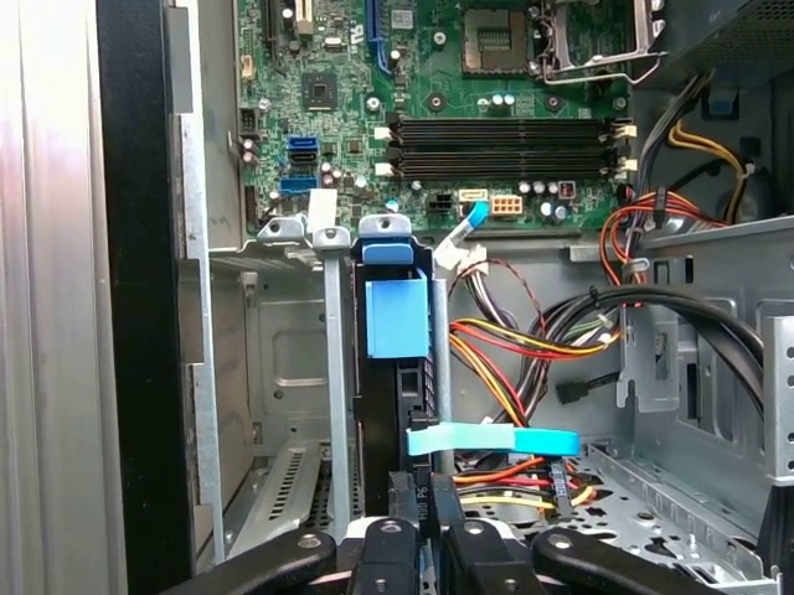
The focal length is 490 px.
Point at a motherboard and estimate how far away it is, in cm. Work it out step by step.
Location: (385, 105)
Endpoints: (240, 117), (624, 117)
Size in the image = 624 - 240 = 384 px
True size: about 24.0 cm
Distance from the camera = focal length * true size / size in the image = 490 * 24.0 / 384 = 30.6 cm
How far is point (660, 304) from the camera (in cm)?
25.5
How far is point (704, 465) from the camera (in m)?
0.258
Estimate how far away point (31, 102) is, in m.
0.302
